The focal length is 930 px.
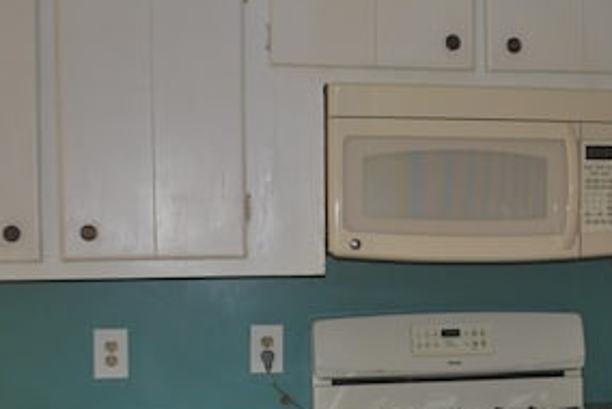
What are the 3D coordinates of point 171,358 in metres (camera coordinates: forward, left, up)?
(2.53, 0.36, -0.41)

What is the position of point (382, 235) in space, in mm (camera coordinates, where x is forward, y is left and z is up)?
(2202, -182, -74)

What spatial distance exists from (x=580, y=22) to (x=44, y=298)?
1551 mm

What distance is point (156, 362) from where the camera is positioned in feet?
8.28

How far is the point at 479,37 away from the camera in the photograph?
7.59 feet

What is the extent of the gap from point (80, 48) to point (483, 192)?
0.99 meters

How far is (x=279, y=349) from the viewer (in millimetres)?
2538

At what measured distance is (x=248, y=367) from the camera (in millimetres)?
2538

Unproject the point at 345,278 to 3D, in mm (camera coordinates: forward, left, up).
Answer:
(2565, -111, -205)

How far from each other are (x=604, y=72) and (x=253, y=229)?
38.1 inches

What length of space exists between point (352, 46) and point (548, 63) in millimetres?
493

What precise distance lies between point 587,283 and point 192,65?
4.10 ft

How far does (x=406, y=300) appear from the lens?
8.45 feet

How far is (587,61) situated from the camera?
233cm

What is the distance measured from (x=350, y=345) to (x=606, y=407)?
77 cm

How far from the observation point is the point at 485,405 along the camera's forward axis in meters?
2.48

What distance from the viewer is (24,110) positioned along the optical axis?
7.35 feet

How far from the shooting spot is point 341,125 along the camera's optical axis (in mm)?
2218
